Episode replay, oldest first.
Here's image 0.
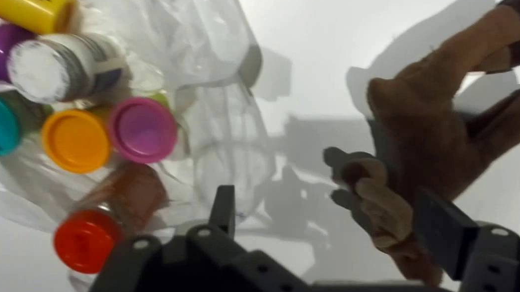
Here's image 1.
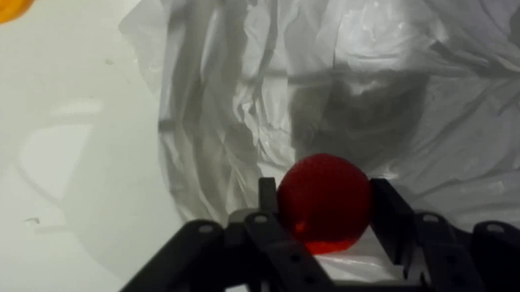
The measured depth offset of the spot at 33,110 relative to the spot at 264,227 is 10.7 cm.
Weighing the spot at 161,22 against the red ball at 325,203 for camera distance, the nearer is the red ball at 325,203.
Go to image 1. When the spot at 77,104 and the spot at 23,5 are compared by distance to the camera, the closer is the spot at 23,5.
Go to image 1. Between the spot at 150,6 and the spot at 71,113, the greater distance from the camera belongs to the spot at 71,113.
